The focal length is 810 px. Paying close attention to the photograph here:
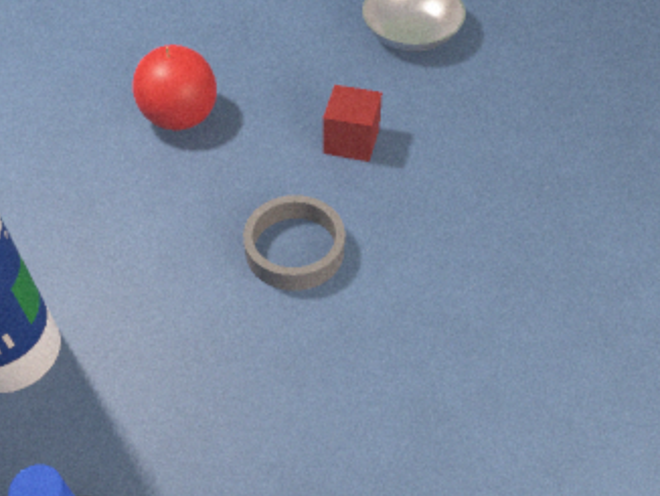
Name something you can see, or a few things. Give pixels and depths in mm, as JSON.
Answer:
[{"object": "bowl", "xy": [414, 15], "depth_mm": 963}, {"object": "block", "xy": [351, 122], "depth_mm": 793}]

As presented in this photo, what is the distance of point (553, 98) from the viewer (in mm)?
885

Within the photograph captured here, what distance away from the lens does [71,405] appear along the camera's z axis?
657 mm

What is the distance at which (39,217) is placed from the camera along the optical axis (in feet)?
2.565

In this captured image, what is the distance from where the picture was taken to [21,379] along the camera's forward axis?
658mm

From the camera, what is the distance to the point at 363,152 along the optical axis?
2.689 ft

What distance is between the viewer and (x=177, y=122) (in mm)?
817

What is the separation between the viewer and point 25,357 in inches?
25.34

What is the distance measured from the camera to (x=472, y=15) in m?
0.969
